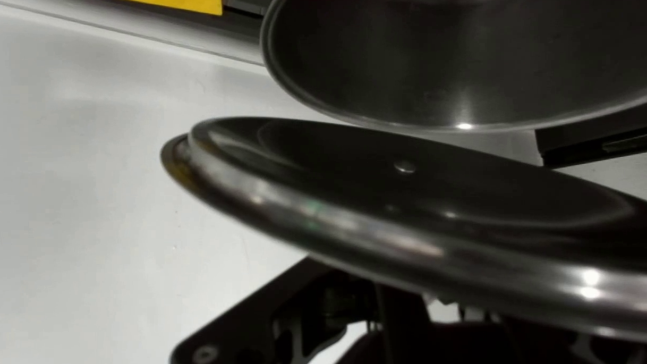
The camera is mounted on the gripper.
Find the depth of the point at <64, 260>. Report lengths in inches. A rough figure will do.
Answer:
14
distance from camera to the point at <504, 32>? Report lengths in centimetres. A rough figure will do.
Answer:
24
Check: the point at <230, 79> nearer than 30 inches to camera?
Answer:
Yes
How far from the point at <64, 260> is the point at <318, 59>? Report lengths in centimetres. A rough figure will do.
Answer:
30
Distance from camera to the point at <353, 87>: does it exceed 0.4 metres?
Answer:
No
